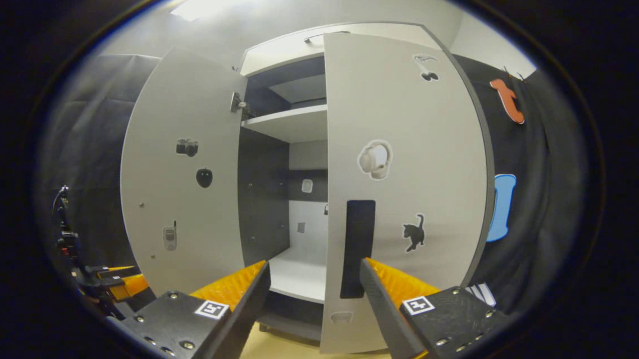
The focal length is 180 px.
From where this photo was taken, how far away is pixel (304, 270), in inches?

Around 18.0 in

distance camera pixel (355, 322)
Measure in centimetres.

Around 18.6 cm

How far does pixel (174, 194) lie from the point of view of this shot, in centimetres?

Around 22.0 cm

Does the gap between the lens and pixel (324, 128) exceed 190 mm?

Yes

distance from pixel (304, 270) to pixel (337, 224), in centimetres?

Around 35.6 cm

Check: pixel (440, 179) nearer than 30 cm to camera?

Yes

